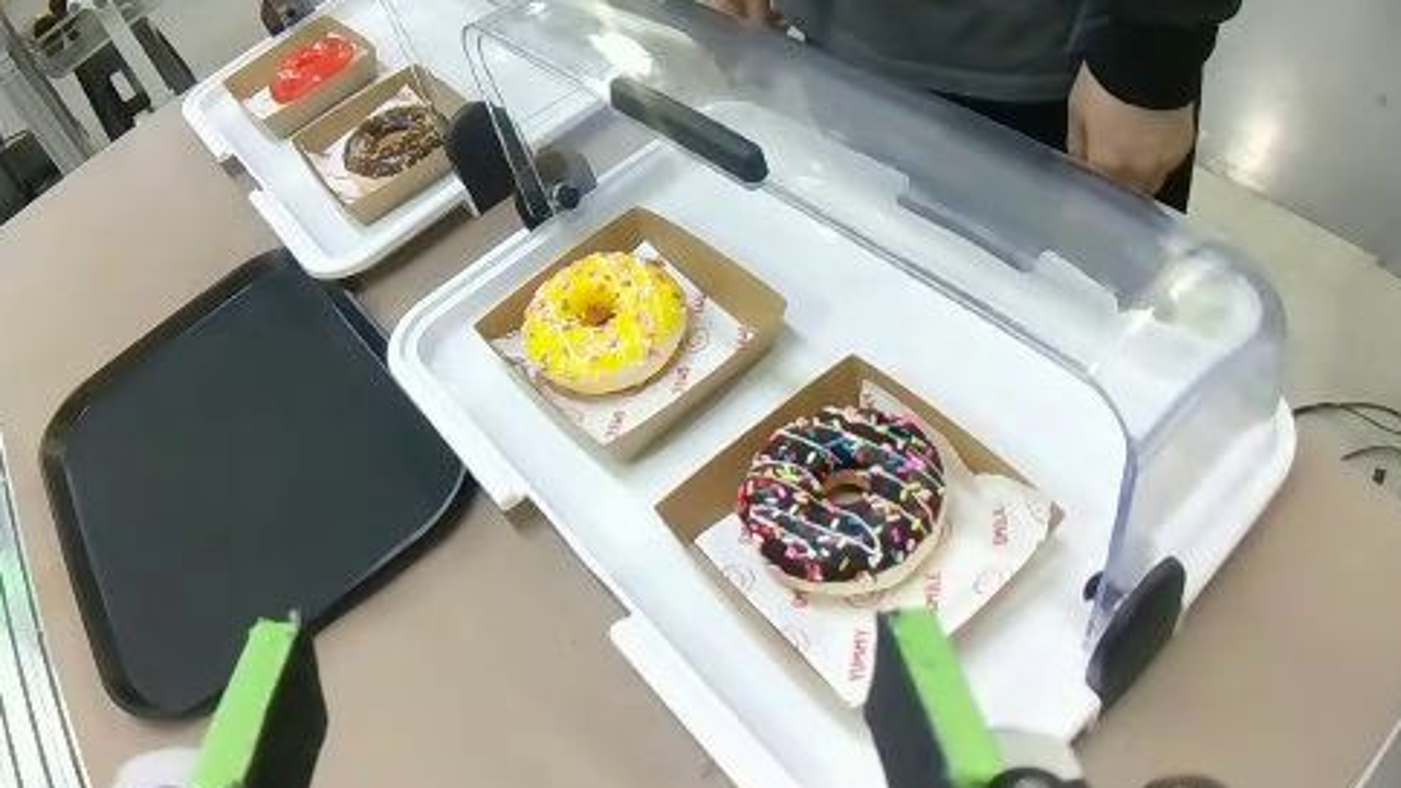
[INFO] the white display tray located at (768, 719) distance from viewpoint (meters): 0.419
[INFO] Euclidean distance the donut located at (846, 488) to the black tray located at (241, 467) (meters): 0.396
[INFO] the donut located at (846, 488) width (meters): 0.092
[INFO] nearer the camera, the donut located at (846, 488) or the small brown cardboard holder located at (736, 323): donut
